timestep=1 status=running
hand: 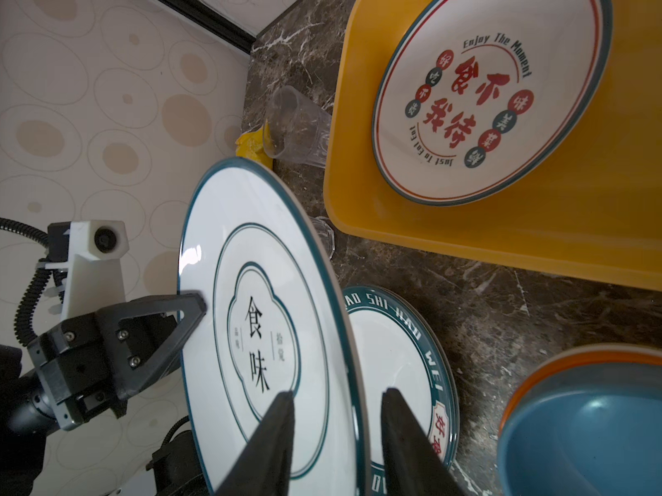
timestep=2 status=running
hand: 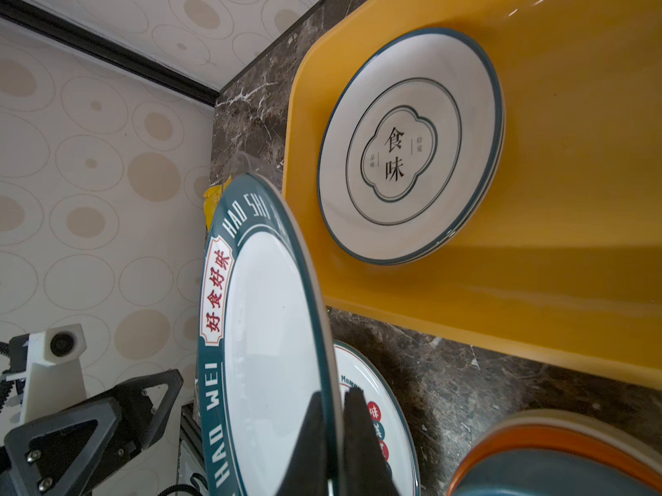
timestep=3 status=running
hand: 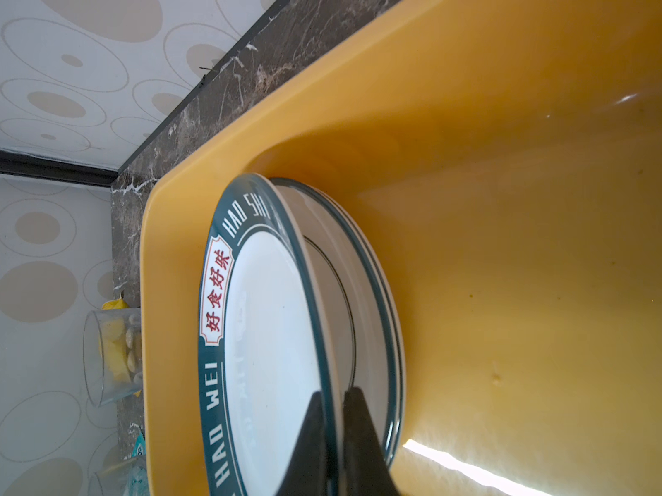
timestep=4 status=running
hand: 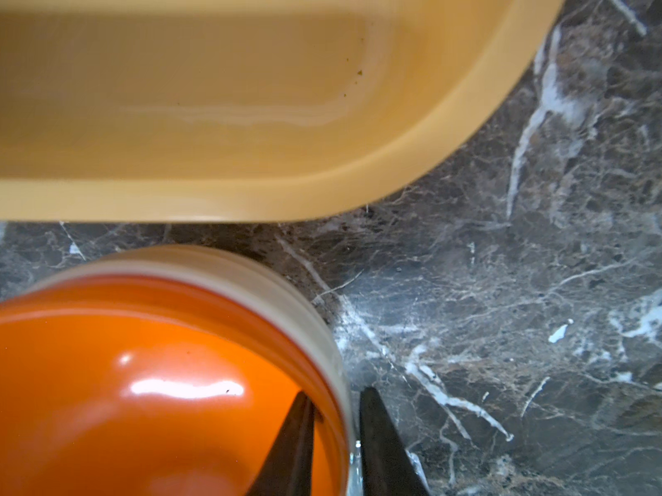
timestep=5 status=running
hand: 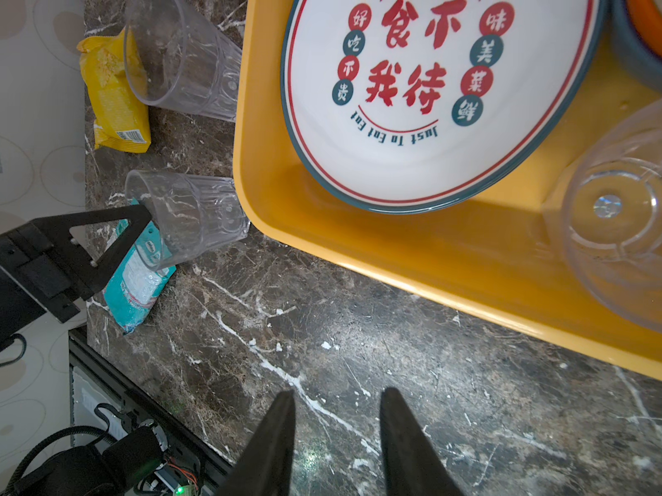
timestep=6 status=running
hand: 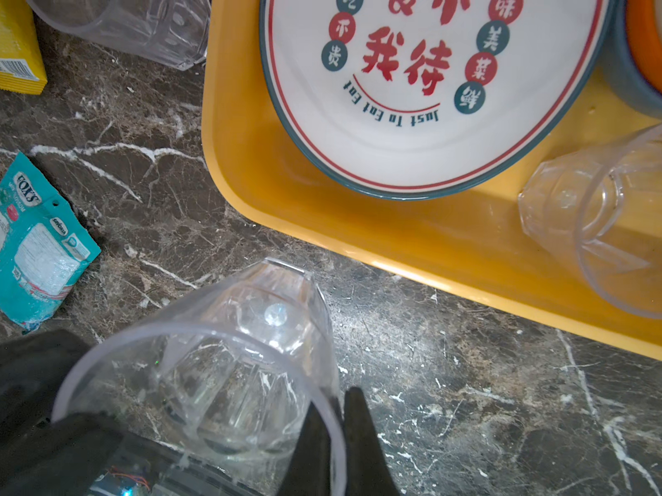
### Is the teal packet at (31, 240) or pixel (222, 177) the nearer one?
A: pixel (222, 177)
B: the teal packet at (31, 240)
A

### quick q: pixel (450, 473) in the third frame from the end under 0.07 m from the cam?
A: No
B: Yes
A

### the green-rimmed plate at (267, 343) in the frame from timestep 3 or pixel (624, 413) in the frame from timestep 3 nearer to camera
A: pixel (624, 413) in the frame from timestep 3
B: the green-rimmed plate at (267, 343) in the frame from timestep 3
A

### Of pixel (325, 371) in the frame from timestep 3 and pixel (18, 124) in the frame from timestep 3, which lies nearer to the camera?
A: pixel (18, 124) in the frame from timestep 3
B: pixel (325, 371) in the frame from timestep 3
B

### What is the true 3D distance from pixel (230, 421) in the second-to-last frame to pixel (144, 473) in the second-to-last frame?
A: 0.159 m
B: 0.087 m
A

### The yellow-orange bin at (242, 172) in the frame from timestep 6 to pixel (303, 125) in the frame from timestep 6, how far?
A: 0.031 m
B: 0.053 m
B

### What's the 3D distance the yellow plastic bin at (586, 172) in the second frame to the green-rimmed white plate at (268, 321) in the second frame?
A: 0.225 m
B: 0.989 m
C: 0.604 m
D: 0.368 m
A

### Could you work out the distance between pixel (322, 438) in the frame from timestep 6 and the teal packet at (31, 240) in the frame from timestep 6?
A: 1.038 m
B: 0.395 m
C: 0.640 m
B

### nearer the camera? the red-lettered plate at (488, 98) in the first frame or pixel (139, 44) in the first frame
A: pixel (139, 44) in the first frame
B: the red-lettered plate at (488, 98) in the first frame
B

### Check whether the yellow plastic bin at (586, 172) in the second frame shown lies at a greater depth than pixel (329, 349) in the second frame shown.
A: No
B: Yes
B

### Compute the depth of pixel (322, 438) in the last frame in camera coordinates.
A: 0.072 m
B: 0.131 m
A

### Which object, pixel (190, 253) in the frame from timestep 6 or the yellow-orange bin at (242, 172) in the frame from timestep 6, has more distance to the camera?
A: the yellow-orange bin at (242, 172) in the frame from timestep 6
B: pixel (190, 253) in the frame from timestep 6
B

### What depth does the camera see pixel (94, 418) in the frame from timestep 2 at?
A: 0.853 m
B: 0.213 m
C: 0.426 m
B

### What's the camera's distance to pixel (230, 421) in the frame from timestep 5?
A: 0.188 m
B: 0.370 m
B

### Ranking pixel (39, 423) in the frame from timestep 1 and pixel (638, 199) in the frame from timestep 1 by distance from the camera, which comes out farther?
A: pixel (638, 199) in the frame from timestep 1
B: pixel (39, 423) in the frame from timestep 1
B

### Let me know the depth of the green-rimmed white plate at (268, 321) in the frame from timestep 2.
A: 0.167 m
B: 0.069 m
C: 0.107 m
A

